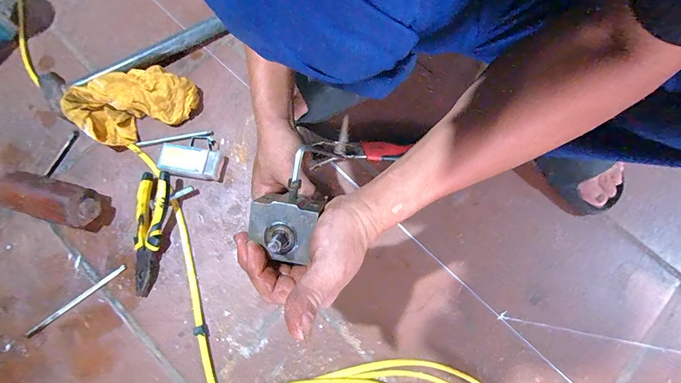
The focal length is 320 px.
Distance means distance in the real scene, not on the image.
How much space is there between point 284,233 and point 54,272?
1.388 feet

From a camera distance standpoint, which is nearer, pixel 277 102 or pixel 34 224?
pixel 277 102

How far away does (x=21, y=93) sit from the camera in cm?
55.0

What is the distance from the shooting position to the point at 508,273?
47.9 centimetres

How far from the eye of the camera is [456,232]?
48.9 centimetres

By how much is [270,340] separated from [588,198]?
50.9cm

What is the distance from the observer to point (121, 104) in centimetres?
49.7

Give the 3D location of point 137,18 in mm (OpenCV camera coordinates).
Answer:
(-413, -352, 652)

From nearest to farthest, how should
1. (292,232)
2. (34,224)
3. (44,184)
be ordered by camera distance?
(292,232), (44,184), (34,224)

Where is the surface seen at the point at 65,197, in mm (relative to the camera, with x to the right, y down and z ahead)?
(-371, 8, 432)

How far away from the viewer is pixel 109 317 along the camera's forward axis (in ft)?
1.485

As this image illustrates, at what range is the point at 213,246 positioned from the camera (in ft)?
1.566

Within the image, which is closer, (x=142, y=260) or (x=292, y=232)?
(x=292, y=232)

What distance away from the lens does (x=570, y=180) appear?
0.479 meters

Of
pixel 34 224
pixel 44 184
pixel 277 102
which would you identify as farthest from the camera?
pixel 34 224

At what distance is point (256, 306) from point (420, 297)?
0.238m

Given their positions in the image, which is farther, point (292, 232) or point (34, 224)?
point (34, 224)

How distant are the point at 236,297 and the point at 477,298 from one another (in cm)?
35.2

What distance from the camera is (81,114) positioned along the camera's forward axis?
48.5 centimetres

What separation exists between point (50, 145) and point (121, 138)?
0.439 feet

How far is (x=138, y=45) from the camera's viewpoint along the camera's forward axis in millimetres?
679

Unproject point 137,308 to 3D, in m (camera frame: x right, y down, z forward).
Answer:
(-0.289, 0.167, 0.456)

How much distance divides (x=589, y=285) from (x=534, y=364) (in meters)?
0.145
